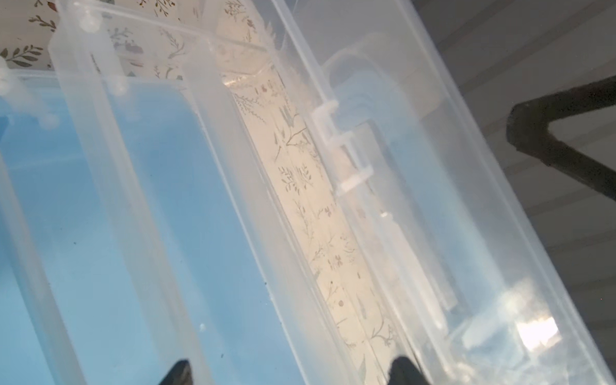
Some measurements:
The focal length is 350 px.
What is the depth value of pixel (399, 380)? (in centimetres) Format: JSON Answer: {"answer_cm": 8.9}
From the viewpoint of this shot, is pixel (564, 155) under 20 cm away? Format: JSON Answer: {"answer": true}
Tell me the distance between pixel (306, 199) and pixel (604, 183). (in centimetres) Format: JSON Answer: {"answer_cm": 26.7}
